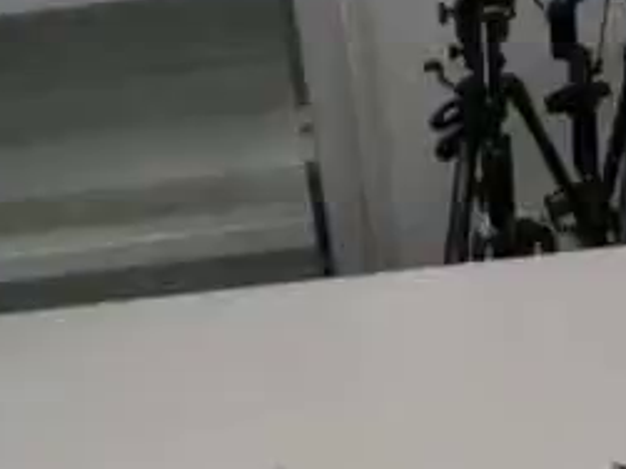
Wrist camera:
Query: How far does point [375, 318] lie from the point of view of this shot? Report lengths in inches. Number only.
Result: 24.9
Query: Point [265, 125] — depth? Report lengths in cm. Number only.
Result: 155.1
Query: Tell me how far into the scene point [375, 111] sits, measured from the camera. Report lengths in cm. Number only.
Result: 166.6
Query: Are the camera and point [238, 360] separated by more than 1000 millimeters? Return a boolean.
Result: False
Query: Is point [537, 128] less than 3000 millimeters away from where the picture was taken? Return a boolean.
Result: True
